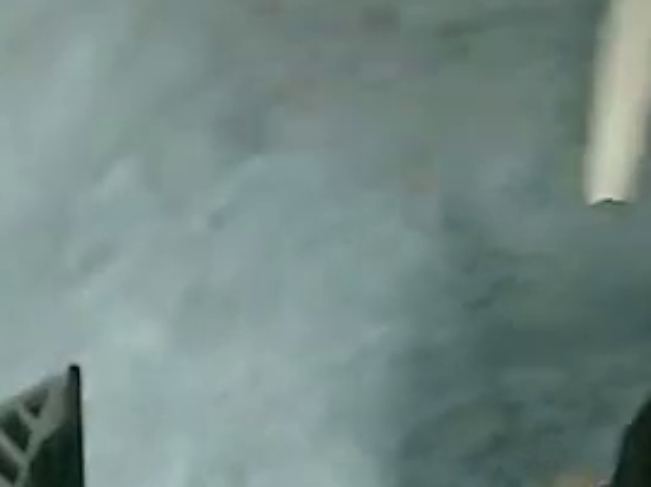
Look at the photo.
Check: pixel (531, 418) nearer than 0.5 metres to camera? -> yes
Checking: how far is pixel (307, 56) from my camera right now (m)? -> about 0.201 metres
Pixel (538, 75) is how far from the camera (m)? -> about 0.206 metres
How far is pixel (235, 466) away from pixel (502, 304) (m)? -> about 0.065 metres
If I'm looking through this camera, how far away is pixel (502, 304) (m)? -> about 0.222 metres
